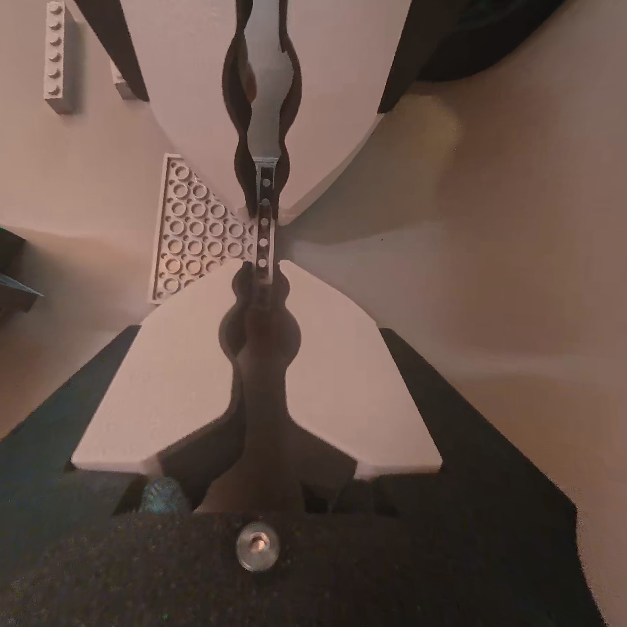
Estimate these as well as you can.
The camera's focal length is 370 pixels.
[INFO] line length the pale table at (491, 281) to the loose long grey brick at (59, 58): 20.6 cm
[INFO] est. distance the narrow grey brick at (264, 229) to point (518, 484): 11.5 cm
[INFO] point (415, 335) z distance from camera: 15.4 cm
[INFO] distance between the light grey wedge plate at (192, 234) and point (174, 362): 7.9 cm
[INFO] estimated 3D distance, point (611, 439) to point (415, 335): 8.1 cm
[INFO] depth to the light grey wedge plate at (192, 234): 14.3 cm
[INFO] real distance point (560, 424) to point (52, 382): 19.6 cm
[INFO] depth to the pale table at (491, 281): 16.1 cm
